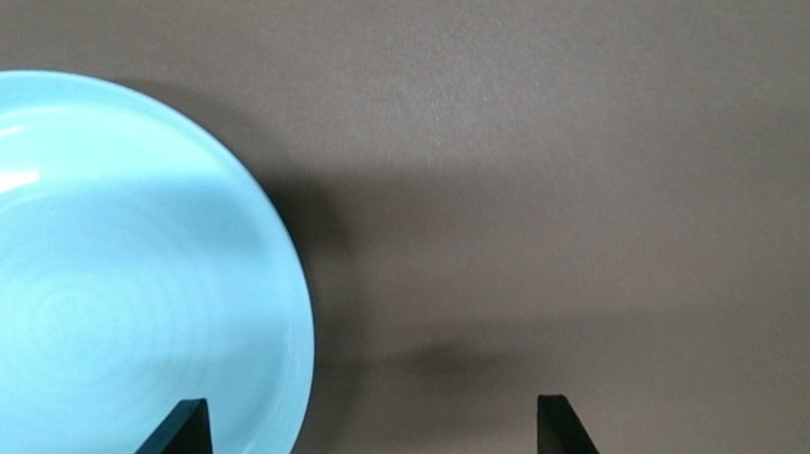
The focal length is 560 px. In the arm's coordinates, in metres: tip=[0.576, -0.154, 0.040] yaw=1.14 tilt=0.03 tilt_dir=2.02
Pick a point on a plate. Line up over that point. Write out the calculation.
Plate: at (128, 281)
Spot straight below the gripper: (378, 352)
Gap right in the picture ≈ -0.091 m
Gap up in the picture ≈ 0.030 m
Picture right, in the arm's axes = (cos(yaw), sin(yaw)) = (cos(1.14), sin(1.14)) = (0.418, 0.909)
Picture up, in the arm's axes = (-sin(yaw), cos(yaw)) = (-0.909, 0.418)
Move = gap right * picture right + gap up * picture up = -0.091 * (0.418, 0.909) + 0.030 * (-0.909, 0.418) = (-0.065, -0.070) m
Target = tip + move = (0.576, -0.154) + (-0.065, -0.070) = (0.511, -0.224) m
Length of the move = sqrt((-0.065)^2 + (-0.070)^2) = 0.096 m
Lined up already (within 0.02 m)? 0.096 >= 0.02, so no
